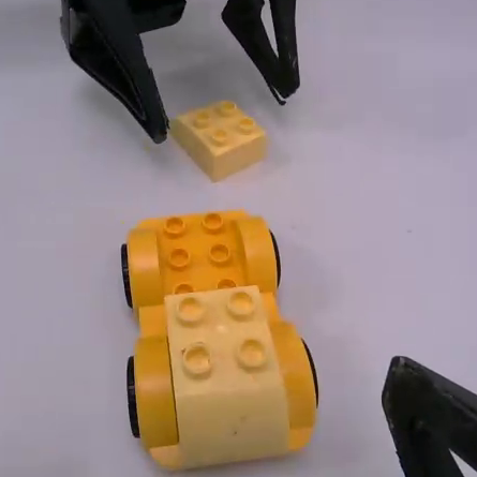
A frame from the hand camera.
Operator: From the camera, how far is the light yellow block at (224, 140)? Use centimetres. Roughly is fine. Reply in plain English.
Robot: From where the picture was taken, the light yellow block at (224, 140) is about 21 cm away.
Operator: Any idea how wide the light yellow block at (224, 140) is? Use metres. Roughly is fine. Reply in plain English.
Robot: The light yellow block at (224, 140) has a width of 0.04 m.
